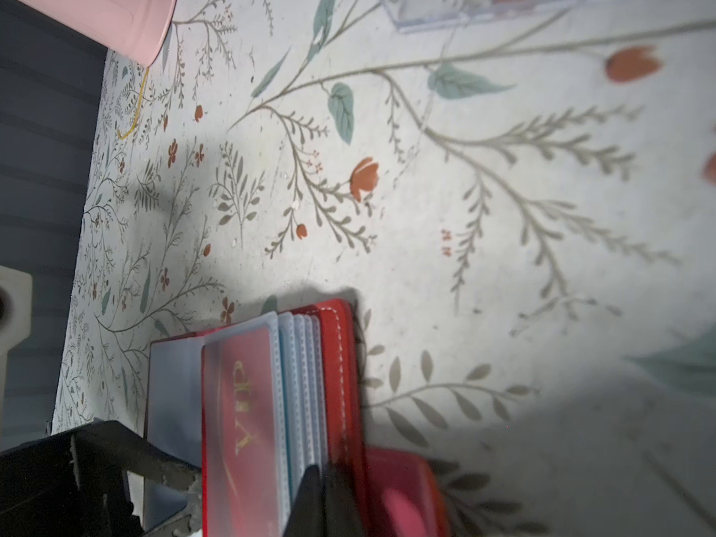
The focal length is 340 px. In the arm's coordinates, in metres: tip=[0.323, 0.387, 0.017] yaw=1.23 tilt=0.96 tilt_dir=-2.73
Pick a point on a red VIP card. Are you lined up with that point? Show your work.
Red VIP card: at (244, 461)
Going straight down, the gripper lands at: (346, 480)
Gap right in the image ≈ -0.022 m
Gap up in the image ≈ 0.005 m
Image right, in the arm's axes = (cos(yaw), sin(yaw)) = (cos(1.23), sin(1.23)) = (0.334, 0.942)
Image up, in the arm's axes = (-sin(yaw), cos(yaw)) = (-0.942, 0.334)
Move = gap right × image right + gap up × image up = -0.022 × (0.334, 0.942) + 0.005 × (-0.942, 0.334) = (-0.012, -0.019) m
New position = tip + move = (0.323, 0.387) + (-0.012, -0.019) = (0.311, 0.368) m
Distance to move = √((-0.012)² + (-0.019)²) = 0.022 m
Lined up (within 0.02 m)? 0.022 ≥ 0.02, so no
